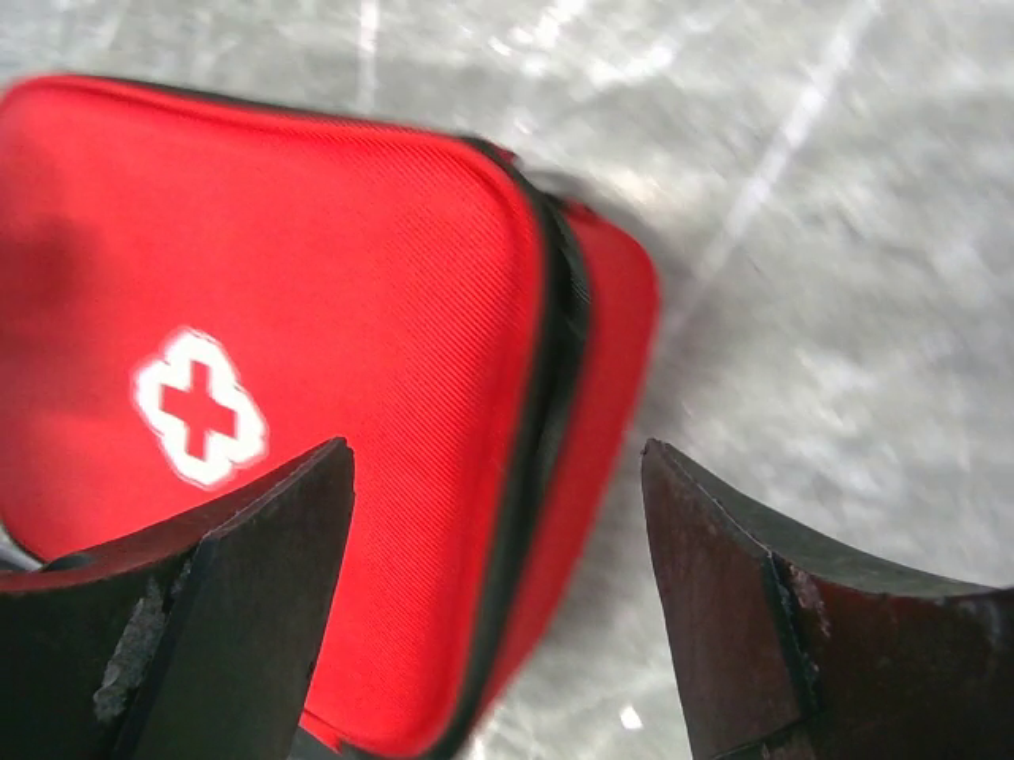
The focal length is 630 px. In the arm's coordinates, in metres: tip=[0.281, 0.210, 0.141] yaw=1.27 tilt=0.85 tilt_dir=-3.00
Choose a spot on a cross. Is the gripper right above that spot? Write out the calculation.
Cross: pixel (192, 404)
Going straight down, the gripper lands at: (587, 411)
Error right in the image ≈ -0.142 m
Error up in the image ≈ -0.003 m
Image right, in the arm's axes = (cos(yaw), sin(yaw)) = (cos(1.27), sin(1.27)) = (0.296, 0.955)
Image up, in the arm's axes = (-sin(yaw), cos(yaw)) = (-0.955, 0.296)
Move = error right × image right + error up × image up = -0.142 × (0.296, 0.955) + (-0.003) × (-0.955, 0.296) = (-0.039, -0.136) m
Target = tip + move = (0.281, 0.210) + (-0.039, -0.136) = (0.242, 0.074) m
Distance to move = √((-0.039)² + (-0.136)²) = 0.141 m
Lined up (within 0.02 m)? 0.141 ≥ 0.02, so no
